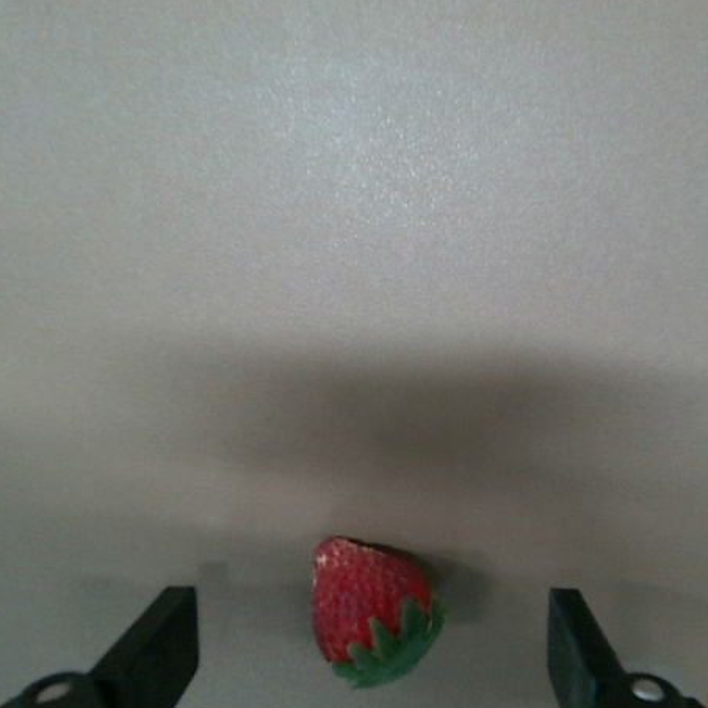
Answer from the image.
Please say distance from gripper finger tip until the strawberry at 378,613. Give it in inches.
Answer: The fingertips are 0.9 inches from the strawberry at 378,613.
